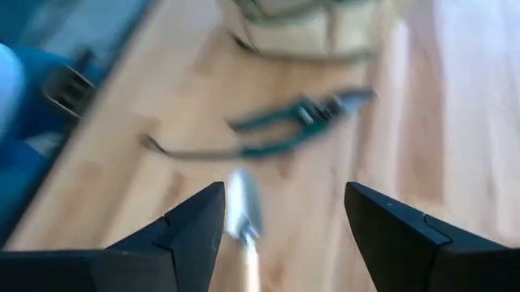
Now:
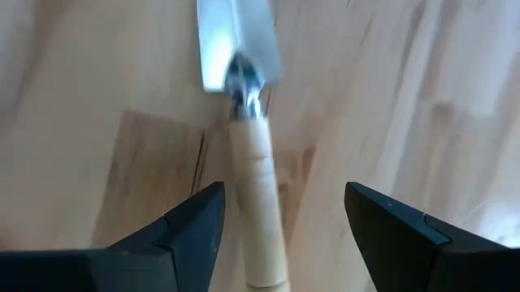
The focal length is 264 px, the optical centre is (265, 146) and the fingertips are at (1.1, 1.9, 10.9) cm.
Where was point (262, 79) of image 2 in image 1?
[257, 230]
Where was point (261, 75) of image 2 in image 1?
[256, 229]
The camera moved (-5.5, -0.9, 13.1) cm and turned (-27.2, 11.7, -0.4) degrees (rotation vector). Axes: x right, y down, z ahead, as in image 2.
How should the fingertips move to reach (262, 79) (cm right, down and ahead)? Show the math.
Same point in image 1: (257, 230)
Lens distortion: small
With the camera's turn undone = (257, 230) rotated by (27.2, -11.7, 0.4) degrees = (202, 101)
Shift in x = 202 - 262 = -60 px
Pixels from centre = 202 - 265 = -63 px
Depth = (focal length * move right - pixels from centre * move ahead) / shift = (264 * (-5.5) - (-63) * 13.1) / (-60) = (-1452 - (-825.3)) / (-60) = -626.7 / (-60) = 10.4 cm
Right of the camera = (x - centre x) * depth / focal length = (262 - 265) * 10.4 / 264 = -0.1 cm
Down from the camera = (y - centre y) * depth / focal length = (79 - 146) * 10.4 / 264 = -2.6 cm
Offset = (right, down, depth) - fingertips = (-0.1, -2.6, 10.4) - (1.1, 1.9, 10.9) = (-1.2, -4.5, -0.5) cm
Between the fingers? no
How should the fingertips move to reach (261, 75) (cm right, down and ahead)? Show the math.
Same point in image 1: (256, 229)
Lens distortion: small
With the camera's turn undone = (256, 229) rotated by (27.2, -11.7, 0.4) degrees = (201, 100)
Shift in x = 201 - 261 = -60 px
Pixels from centre = 201 - 265 = -64 px
Depth = (focal length * move right - pixels from centre * move ahead) / shift = (264 * (-5.5) - (-64) * 13.1) / (-60) = (-1452 - (-838.4)) / (-60) = -613.6 / (-60) = 10.2 cm
Right of the camera = (x - centre x) * depth / focal length = (261 - 265) * 10.2 / 264 = -0.2 cm
Down from the camera = (y - centre y) * depth / focal length = (75 - 146) * 10.2 / 264 = -2.7 cm
Offset = (right, down, depth) - fingertips = (-0.2, -2.7, 10.2) - (1.1, 1.9, 10.9) = (-1.3, -4.6, -0.7) cm
Between the fingers? no
